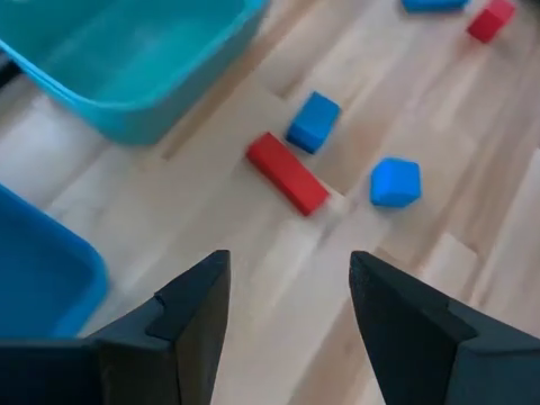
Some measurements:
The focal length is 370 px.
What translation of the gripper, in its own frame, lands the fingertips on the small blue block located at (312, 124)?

2.9 cm to the right; 1.6 cm up; 21.1 cm forward

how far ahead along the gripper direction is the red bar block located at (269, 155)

19.2 cm

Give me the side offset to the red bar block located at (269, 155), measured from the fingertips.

0.6 cm to the left

